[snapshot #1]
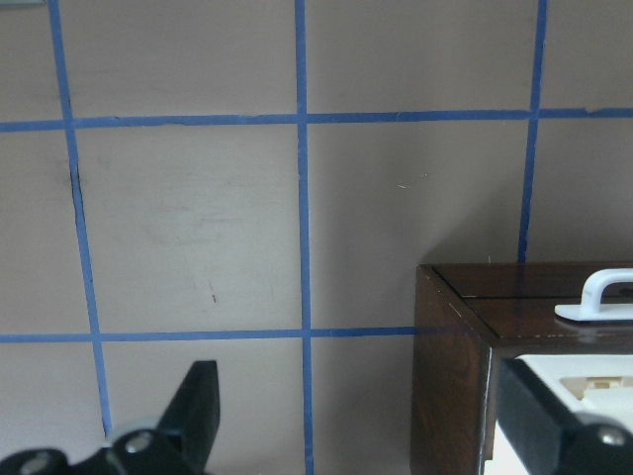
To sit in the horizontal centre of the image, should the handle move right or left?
left
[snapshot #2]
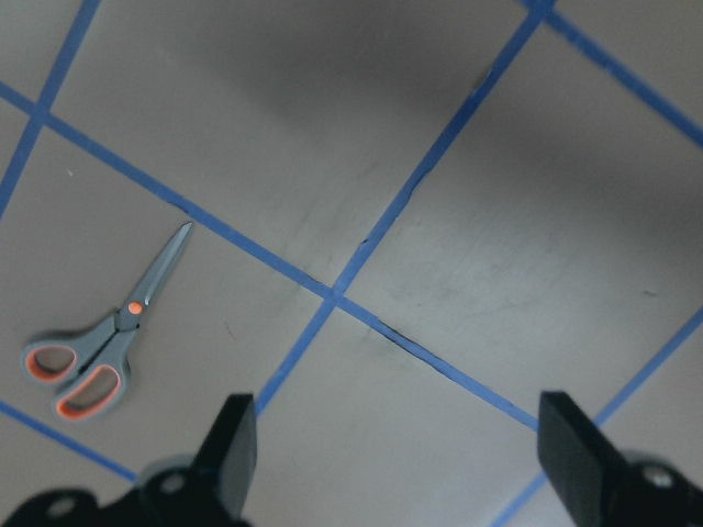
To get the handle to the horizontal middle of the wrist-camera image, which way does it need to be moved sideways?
right
